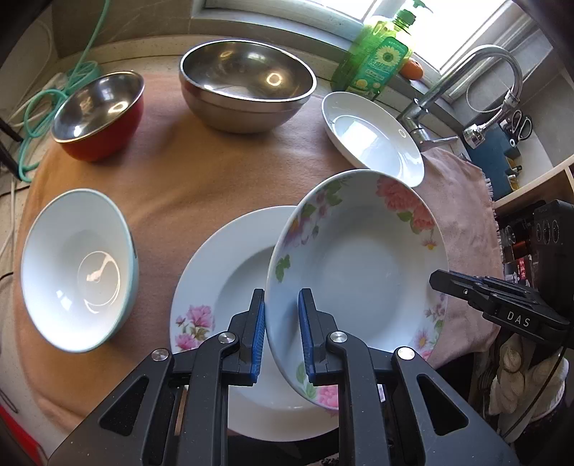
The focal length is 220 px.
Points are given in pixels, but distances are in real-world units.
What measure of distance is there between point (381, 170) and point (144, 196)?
0.957ft

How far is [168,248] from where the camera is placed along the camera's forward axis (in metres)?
0.17

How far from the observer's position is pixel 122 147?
0.571 ft

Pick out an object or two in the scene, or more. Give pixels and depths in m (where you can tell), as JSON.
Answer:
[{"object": "green dish soap bottle", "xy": [376, 61], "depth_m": 0.264}, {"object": "large steel bowl", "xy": [247, 82], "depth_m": 0.211}, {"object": "pink cloth", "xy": [201, 168], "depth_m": 0.195}, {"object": "green hose", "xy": [53, 93]}, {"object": "pale blue bowl", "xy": [75, 269]}, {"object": "faucet", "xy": [447, 78]}]

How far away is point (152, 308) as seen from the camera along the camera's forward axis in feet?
0.49

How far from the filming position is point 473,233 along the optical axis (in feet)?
1.12

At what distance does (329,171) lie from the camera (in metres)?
0.24

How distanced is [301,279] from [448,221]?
1.098ft

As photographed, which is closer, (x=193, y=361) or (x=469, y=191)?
(x=193, y=361)

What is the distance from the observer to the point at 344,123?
11.27 inches

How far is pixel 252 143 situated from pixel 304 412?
0.27m

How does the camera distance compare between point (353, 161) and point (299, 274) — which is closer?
point (299, 274)

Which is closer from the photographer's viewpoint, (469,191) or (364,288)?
(364,288)

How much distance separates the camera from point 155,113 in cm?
19.8

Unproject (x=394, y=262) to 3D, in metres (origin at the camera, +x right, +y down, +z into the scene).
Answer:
(0.097, 0.021, 0.174)

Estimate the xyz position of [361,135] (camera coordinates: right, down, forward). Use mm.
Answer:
(117, -154, 290)

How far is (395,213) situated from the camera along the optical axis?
0.17 m

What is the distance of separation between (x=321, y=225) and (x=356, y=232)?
0.04 metres
